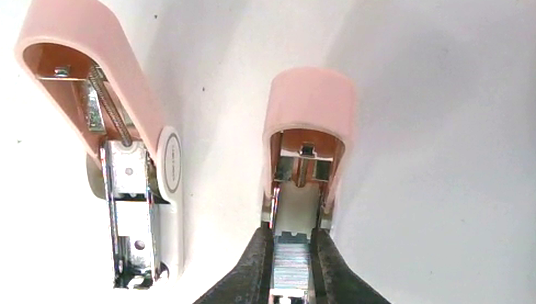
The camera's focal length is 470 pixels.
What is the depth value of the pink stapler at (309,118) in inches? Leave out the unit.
4.1
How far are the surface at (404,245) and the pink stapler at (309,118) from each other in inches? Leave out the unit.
3.7
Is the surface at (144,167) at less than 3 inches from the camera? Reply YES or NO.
NO.
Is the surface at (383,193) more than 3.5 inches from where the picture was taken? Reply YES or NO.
YES.
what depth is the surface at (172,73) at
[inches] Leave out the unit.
7.0
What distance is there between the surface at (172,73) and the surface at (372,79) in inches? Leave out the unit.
2.9
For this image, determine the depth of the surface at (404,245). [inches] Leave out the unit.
6.9
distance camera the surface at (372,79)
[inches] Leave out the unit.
6.8
